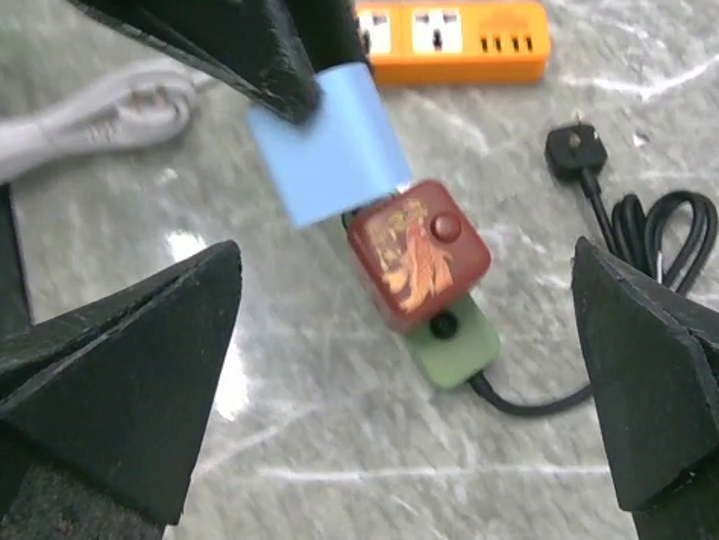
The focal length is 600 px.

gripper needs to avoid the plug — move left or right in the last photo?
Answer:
Left.
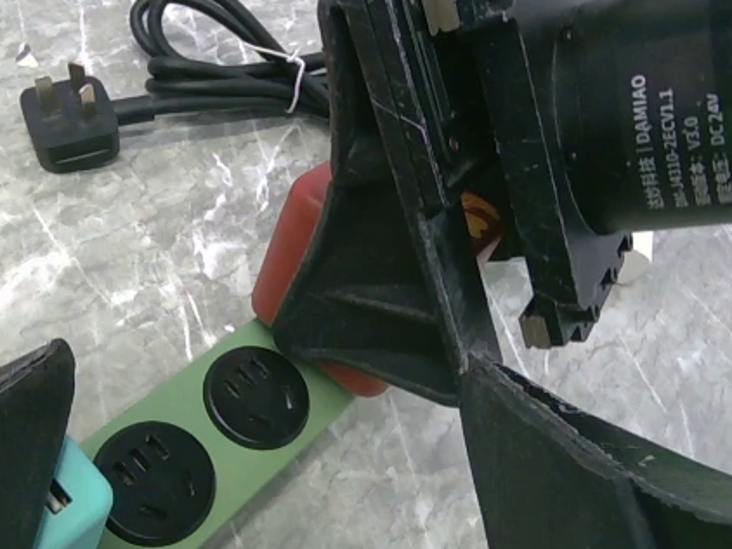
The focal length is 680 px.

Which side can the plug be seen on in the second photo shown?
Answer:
Left.
